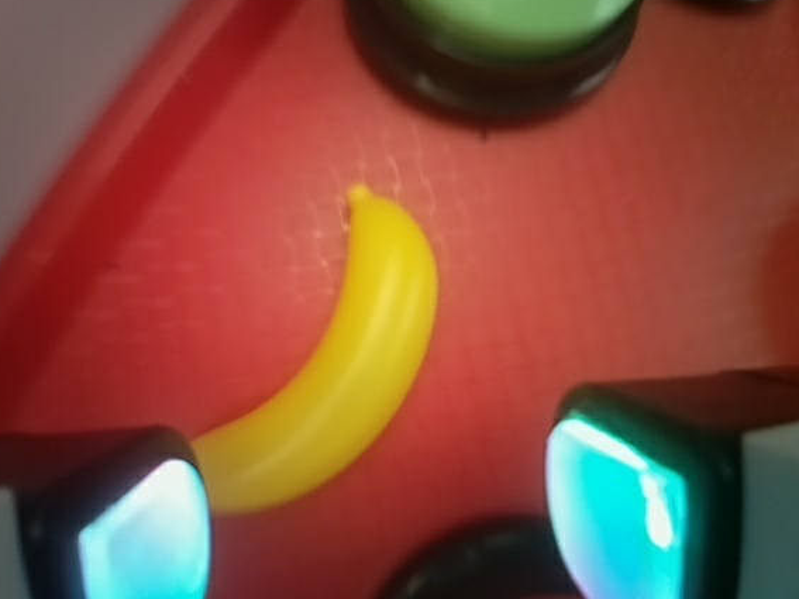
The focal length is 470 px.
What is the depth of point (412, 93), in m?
0.128
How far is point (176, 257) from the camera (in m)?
0.121
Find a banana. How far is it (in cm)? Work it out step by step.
Location: (281, 451)
Opposite edges: (243, 512), (418, 227)
Size in the image = √((418 - 243)² + (512 - 227)²) = 334 px
Actual size ≈ 8.0 cm
Depth = focal length · actual size / size in the image = 470 · 8.0 / 334 = 11.3 cm
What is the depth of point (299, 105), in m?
0.126
